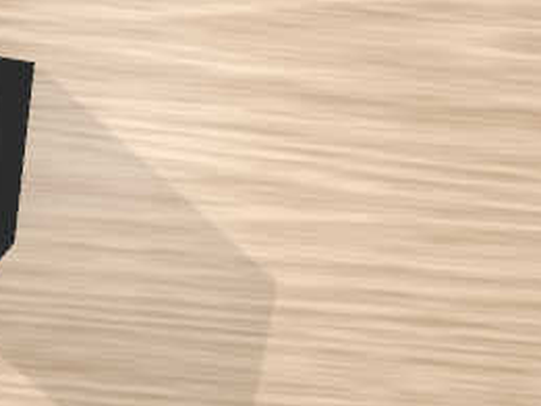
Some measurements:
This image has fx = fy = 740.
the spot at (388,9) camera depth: 135mm
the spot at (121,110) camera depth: 130mm
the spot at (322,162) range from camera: 137mm
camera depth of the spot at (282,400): 144mm
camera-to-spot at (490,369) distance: 149mm
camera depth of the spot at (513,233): 145mm
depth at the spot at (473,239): 144mm
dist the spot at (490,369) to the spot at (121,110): 84mm
